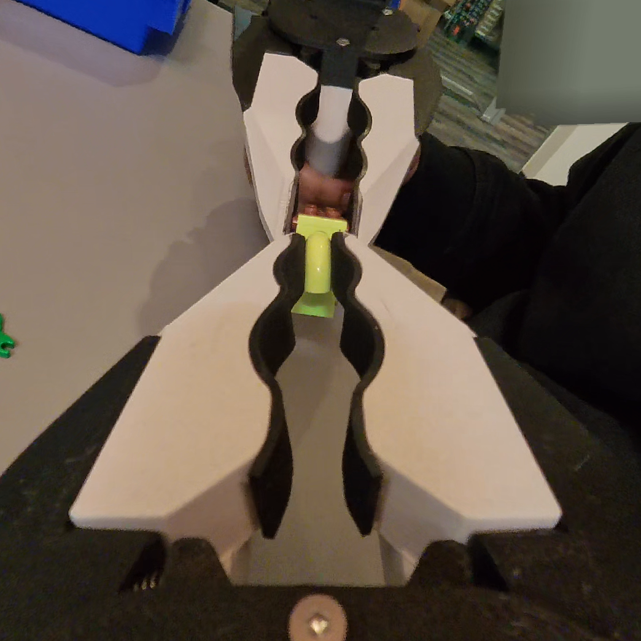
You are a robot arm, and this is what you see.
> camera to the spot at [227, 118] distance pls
around 37.1 cm
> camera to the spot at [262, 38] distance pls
around 21.4 cm
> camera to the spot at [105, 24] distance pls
around 35.1 cm
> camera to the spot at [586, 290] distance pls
around 23.3 cm
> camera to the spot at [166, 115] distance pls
around 33.2 cm
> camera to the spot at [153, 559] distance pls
around 6.3 cm
